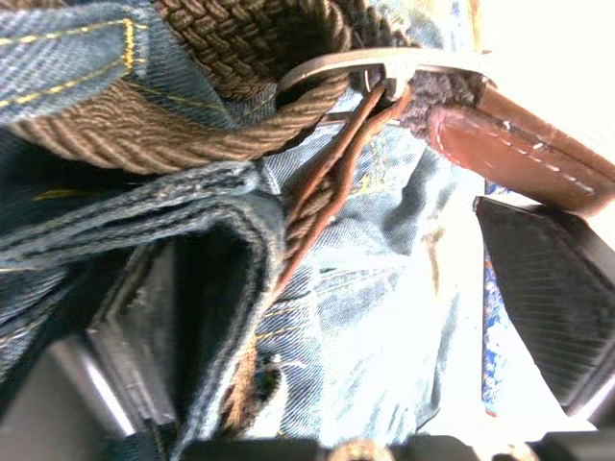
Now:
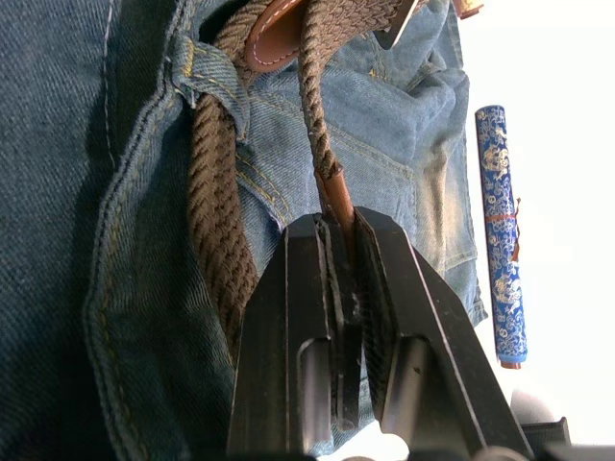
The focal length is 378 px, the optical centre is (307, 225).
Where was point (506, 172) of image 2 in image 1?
hidden
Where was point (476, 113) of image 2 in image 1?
hidden
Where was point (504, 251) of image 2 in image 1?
hidden
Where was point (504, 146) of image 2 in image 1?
hidden
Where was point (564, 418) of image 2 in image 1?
out of view
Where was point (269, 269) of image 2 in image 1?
on the gripper
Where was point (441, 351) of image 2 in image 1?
on the gripper
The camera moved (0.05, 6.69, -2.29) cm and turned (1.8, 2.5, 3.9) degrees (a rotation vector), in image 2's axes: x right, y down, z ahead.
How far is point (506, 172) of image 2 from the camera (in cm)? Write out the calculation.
Same point in image 1: hidden, so can't triangulate
Depth ≈ 57.9 cm
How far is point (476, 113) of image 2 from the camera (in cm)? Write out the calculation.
Same point in image 1: hidden, so can't triangulate
Depth ≈ 60.1 cm
